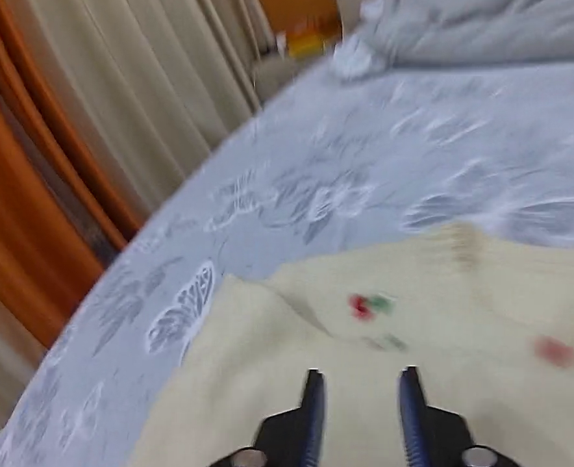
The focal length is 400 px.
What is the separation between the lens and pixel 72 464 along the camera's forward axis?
25.3 cm

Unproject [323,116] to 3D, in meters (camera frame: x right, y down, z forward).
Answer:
(0.053, -0.187, 0.624)

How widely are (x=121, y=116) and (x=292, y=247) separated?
44.63 inches

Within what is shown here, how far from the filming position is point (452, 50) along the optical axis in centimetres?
57.7

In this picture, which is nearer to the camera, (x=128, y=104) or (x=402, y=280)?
(x=402, y=280)

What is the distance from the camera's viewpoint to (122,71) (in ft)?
4.024

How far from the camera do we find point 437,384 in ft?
0.605

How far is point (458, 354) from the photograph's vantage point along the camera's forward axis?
196 mm

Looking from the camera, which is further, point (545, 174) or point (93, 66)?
point (93, 66)

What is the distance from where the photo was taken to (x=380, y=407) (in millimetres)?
185

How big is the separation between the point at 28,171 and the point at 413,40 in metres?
0.987

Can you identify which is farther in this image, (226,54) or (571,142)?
(226,54)

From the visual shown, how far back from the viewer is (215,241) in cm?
43.0

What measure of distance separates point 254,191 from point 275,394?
31.1 centimetres

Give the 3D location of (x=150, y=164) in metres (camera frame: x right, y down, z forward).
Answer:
(-0.478, -0.247, 1.338)

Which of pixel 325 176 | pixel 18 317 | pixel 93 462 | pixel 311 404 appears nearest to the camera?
pixel 311 404

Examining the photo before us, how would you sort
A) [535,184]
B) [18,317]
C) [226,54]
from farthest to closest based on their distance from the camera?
[226,54] → [18,317] → [535,184]

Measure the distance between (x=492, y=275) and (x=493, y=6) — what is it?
0.617m

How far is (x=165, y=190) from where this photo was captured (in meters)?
1.384

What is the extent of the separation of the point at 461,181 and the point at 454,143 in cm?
8.3

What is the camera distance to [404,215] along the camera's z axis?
1.065 feet

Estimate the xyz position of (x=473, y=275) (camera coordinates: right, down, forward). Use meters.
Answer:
(0.119, 0.026, 0.240)

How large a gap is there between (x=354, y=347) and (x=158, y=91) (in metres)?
1.359
